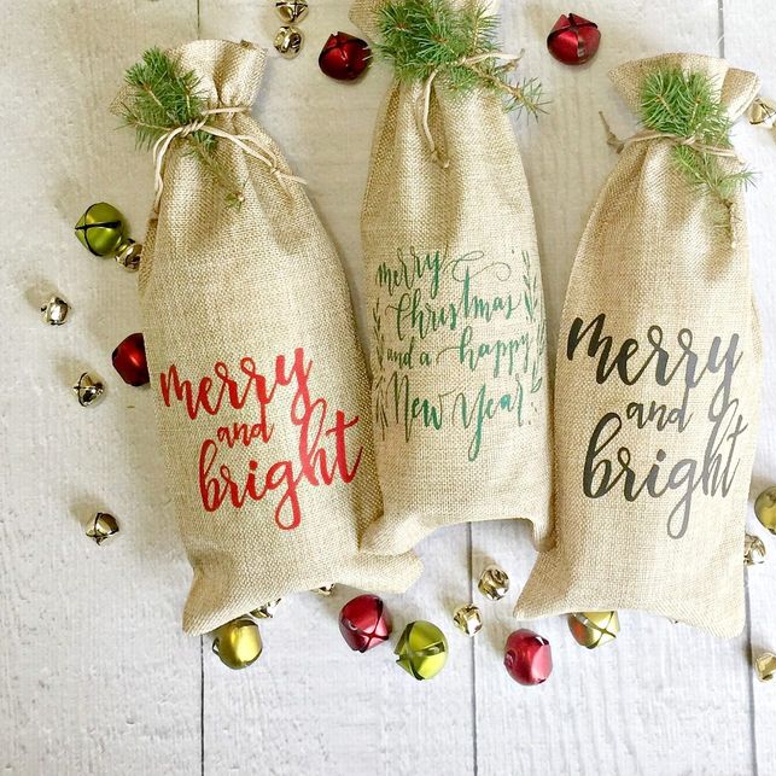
The twine bow at (213, 132) lies at a distance from the pine sprig at (451, 48) of about 6.0 inches.
Width-wise, the burlap wine bag at (255, 369) comes in at 4.9 inches.
For the jingle bell at (365, 622), the width is 1.2 inches.
Taking its longest dimension, the twine bow at (213, 132) measures about 3.7 inches.
The real-world length of the pine sprig at (451, 48) comes to approximately 4.4 inches.
